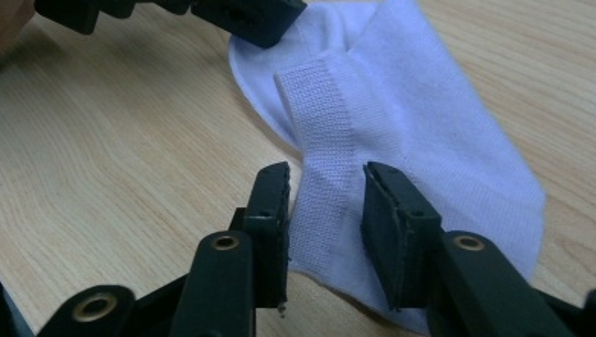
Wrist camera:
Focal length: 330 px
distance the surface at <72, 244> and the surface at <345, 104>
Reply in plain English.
Looks like 10.5 centimeters.
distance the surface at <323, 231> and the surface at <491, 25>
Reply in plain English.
Looks like 11.9 centimeters.
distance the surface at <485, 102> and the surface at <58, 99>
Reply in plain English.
Looks like 17.7 centimeters.
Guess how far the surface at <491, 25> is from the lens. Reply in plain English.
Roughly 14.1 centimeters from the viewpoint.
